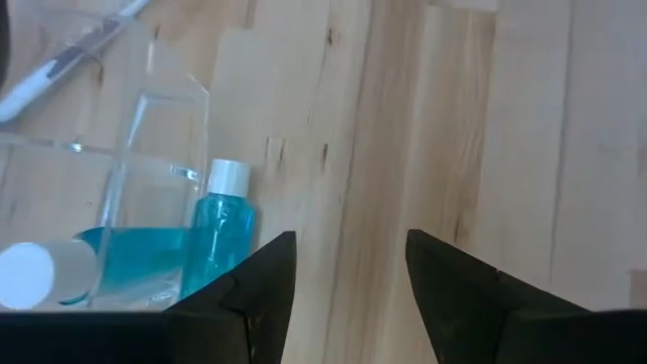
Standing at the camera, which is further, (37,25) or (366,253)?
(37,25)

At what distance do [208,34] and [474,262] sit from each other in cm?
21.7

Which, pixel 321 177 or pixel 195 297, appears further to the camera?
pixel 321 177

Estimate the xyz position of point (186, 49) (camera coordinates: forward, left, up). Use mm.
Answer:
(218, 93, 92)

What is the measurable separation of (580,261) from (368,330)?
0.127 m

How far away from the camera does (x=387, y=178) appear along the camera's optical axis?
198 millimetres

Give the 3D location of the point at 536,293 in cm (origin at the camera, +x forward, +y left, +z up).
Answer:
(6.4, -4.2, -2.1)

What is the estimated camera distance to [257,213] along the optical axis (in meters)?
0.201

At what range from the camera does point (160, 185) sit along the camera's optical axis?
0.208 metres

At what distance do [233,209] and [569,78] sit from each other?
215 millimetres

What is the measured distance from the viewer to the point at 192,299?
0.201 feet

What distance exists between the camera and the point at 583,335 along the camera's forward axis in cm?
4.3

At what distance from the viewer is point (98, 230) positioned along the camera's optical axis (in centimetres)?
13.8

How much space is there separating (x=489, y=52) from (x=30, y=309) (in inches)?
10.00

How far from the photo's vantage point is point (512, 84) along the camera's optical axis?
0.198 m

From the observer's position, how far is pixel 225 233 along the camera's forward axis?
0.601ft
